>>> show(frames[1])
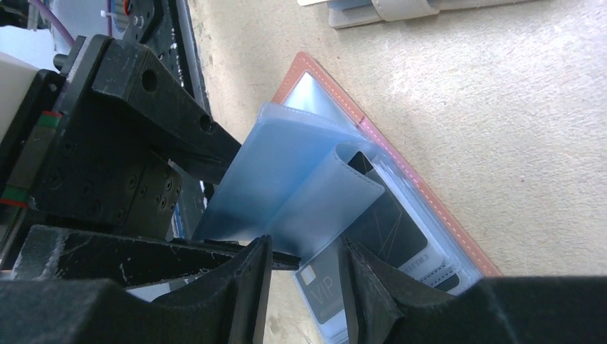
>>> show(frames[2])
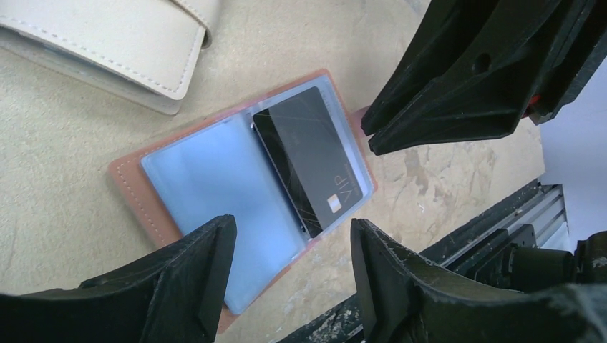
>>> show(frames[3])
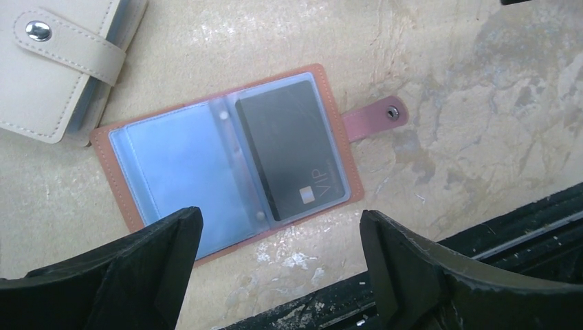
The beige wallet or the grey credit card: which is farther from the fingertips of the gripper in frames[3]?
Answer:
the beige wallet
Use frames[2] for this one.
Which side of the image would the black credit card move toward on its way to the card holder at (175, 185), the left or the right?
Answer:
left
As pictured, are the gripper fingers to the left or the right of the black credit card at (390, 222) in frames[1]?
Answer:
left
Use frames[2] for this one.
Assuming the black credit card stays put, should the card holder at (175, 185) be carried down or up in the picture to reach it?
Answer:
up
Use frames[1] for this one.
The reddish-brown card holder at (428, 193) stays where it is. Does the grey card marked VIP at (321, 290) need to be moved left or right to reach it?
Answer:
right
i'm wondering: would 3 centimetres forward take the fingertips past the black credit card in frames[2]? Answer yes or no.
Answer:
no
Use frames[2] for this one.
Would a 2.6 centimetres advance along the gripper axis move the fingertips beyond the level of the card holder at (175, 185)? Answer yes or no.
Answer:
yes
